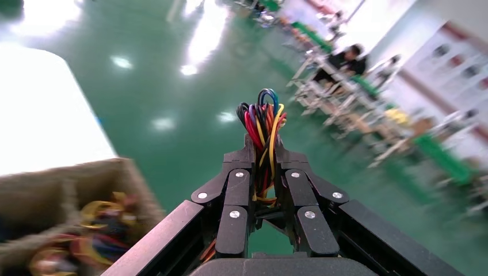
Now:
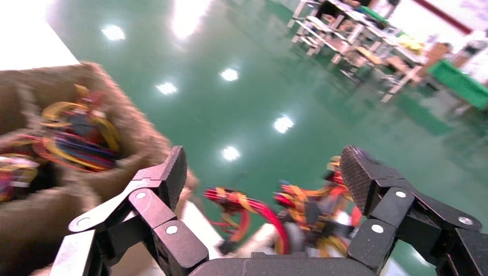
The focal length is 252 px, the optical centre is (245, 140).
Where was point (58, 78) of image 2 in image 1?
[95, 171]
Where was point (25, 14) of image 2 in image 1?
[59, 73]
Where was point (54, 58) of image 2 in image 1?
[77, 117]
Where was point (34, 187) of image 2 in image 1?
out of view
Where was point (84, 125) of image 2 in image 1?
[117, 229]
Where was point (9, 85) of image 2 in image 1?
[58, 180]
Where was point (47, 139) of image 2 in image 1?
[84, 238]
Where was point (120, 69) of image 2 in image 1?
[126, 111]
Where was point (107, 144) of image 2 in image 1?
[130, 241]
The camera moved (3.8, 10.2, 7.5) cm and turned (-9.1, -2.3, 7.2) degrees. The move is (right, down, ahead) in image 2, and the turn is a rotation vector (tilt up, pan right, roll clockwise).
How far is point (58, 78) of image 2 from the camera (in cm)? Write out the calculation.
Match in image 1: (95, 171)
Lens distortion: small
With the camera's turn undone = (95, 171) rotated by (9.1, 2.3, -7.2) degrees = (112, 148)
Parallax in y = 148 - 78 = 70 px
Pixels from centre = 148 - 140 = 8 px
Depth = (focal length * move down - pixels from centre * move ahead) / parallax = (252 * 10.2 - 8 * 7.5) / 70 = (2570.4 - 60) / 70 = 2510.4 / 70 = 35.9 cm
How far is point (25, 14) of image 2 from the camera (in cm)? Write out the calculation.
Match in image 1: (59, 73)
Lens distortion: small
With the camera's turn undone = (59, 73) rotated by (9.1, 2.3, -7.2) degrees = (56, 55)
Parallax in y = 55 - 14 = 41 px
Pixels from centre = 55 - 140 = -85 px
Depth = (focal length * move down - pixels from centre * move ahead) / parallax = (252 * 10.2 - (-85) * 7.5) / 41 = (2570.4 - (-637.5)) / 41 = 3207.9 / 41 = 78.2 cm
